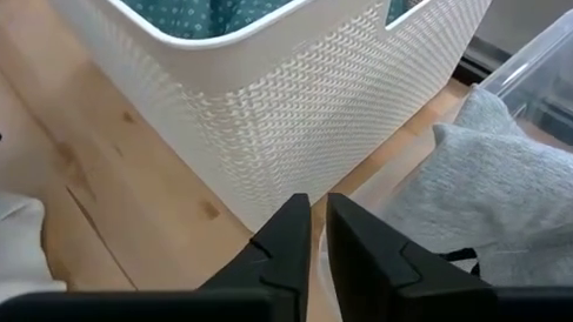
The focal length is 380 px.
1. Between the spot at pixel (17, 89) and the spot at pixel (38, 203), what's closest to the camera?
The spot at pixel (38, 203), I think.
2. Tell me how far into the scene the spot at pixel (410, 226) sits, measured from the camera. Answer in mm.
The spot at pixel (410, 226) sits about 174 mm away.
3. What is the distance between the camera and the spot at pixel (130, 248) in mm?
Estimated at 319 mm.
4. From where the camera is, is the spot at pixel (1, 201) the more distant one compared to the spot at pixel (192, 49)? Reply YES or NO.
YES
5. Where along the depth axis is the spot at pixel (402, 106), counting from the camera in mm?
Maybe 319 mm.
